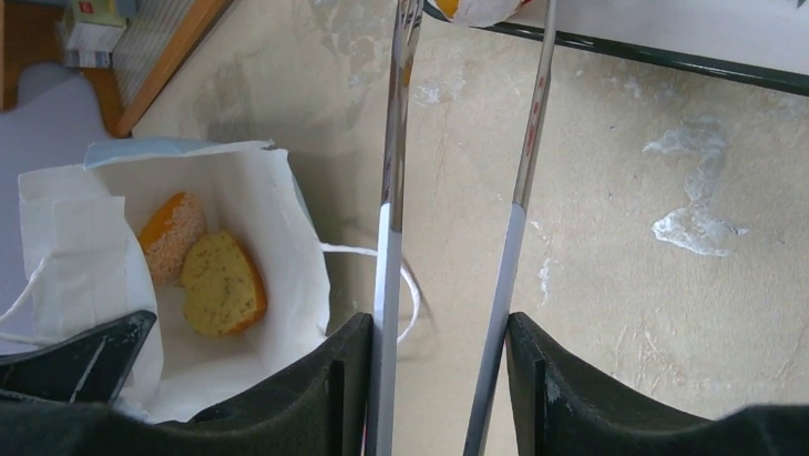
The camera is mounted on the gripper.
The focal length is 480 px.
**Versus the tray seen at <743, 31>, is the paper bag seen at <289, 220> closer or farther in camera depth?
a: farther
b: closer**
a

**If the robot picked up the paper bag seen at <289, 220> and carried it over to the tray seen at <743, 31>, would it move up or down in the image?
a: up
b: down**
a

**Does shifting the paper bag seen at <289, 220> leftward increase its distance from the gripper?
a: No
b: Yes**
b

**Which horizontal side of the robot's hand does the tray seen at <743, 31> occupy in the photo?
a: left
b: right**
b

